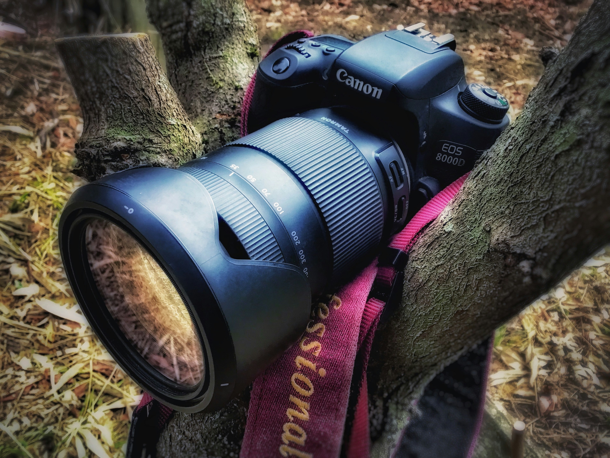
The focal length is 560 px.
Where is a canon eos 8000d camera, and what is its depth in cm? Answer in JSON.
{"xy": [272, 210], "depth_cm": 22.6}
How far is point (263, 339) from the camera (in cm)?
20.5
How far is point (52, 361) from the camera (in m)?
0.350
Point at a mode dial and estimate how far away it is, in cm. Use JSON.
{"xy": [484, 103], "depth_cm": 27.4}
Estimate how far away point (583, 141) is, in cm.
16.3
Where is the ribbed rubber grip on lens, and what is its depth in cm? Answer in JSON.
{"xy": [329, 182], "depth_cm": 24.7}
